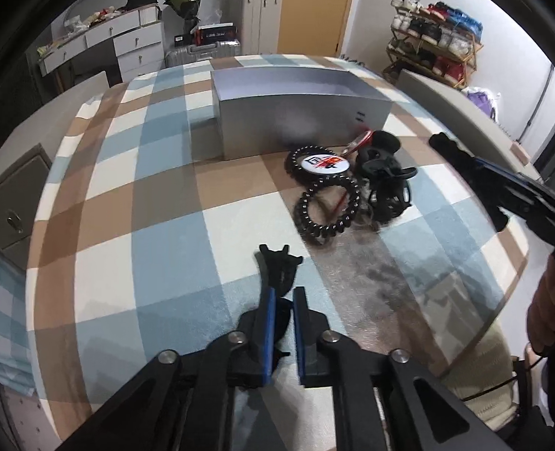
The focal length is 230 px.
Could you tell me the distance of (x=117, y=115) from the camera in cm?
26.8

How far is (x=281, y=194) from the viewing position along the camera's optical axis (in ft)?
0.610

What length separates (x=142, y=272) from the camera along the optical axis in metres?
0.137

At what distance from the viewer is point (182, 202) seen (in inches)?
6.85

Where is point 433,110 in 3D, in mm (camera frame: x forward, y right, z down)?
(384, 362, -279)

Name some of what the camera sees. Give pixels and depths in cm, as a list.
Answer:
- black clip (279, 263): 14.3 cm

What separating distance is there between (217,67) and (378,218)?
1.507 ft

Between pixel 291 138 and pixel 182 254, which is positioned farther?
pixel 291 138

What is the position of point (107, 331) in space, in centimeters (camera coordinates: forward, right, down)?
(10.9, -11.8, 7.1)

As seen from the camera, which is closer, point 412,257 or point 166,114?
point 412,257

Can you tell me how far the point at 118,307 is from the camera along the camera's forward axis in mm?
120

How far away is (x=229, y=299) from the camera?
0.440 ft

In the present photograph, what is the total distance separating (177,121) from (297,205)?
0.659 ft

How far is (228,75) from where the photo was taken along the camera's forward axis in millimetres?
212

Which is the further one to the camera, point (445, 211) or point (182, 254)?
point (445, 211)

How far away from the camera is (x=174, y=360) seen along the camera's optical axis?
0.063 m

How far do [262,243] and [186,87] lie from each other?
0.339 m

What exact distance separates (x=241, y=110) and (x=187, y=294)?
14.6 cm
